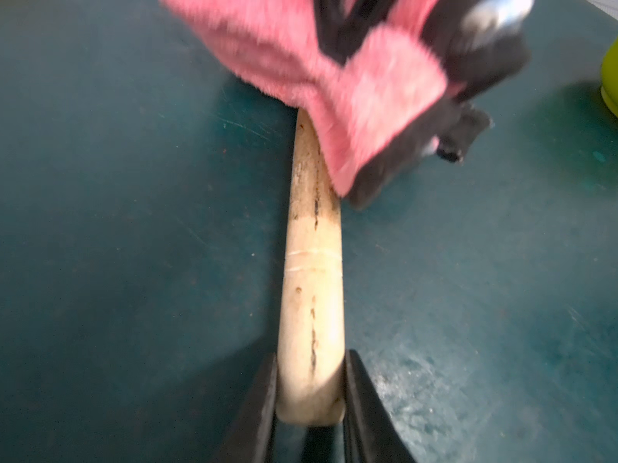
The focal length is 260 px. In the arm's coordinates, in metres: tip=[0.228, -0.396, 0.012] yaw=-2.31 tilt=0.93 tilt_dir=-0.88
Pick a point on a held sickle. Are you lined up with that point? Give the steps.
Held sickle: pixel (313, 281)
Where the gripper would land, going straight down: (309, 372)
Error right in the picture ~ -0.002 m
Error up in the picture ~ 0.027 m
Picture right, in the arm's axes = (cos(yaw), sin(yaw)) = (cos(-2.31), sin(-2.31)) = (-0.674, -0.739)
Picture up, in the arm's axes = (-sin(yaw), cos(yaw)) = (0.739, -0.674)
Move = error right * picture right + error up * picture up = -0.002 * (-0.674, -0.739) + 0.027 * (0.739, -0.674) = (0.021, -0.017) m
Target = tip + move = (0.228, -0.396) + (0.021, -0.017) = (0.249, -0.413) m
Length of the move = sqrt(0.021**2 + (-0.017)**2) = 0.027 m
Lined up (within 0.02 m)? 0.027 >= 0.02, so no
